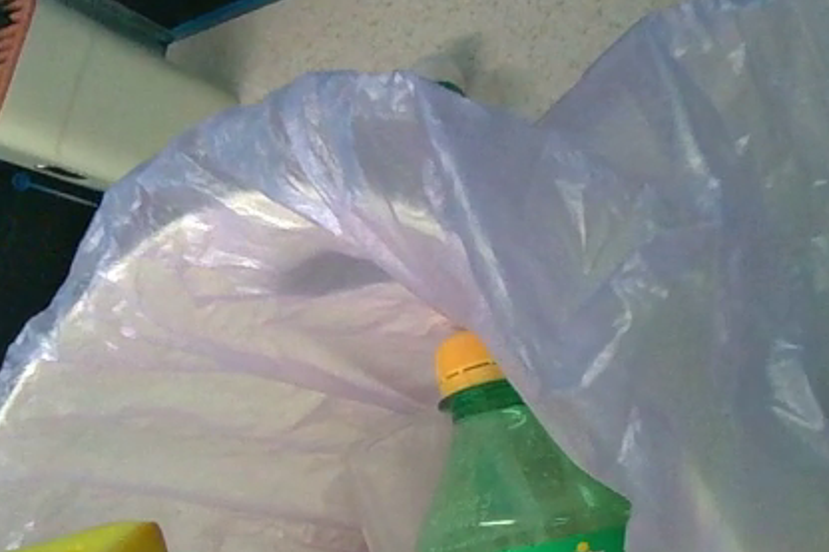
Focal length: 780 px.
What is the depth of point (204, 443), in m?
0.242
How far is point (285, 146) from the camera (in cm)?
15.5
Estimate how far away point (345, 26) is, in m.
0.689
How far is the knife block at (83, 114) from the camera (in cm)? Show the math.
Real size: about 12.5 cm
Endpoints: (64, 171), (113, 32)
Size in pixels = sqrt((113 - 64)^2 + (171 - 32)^2) = 147 px
Distance from the camera = focal length * real size / size in pixels = 780 * 12.5 / 147 = 66.3 cm
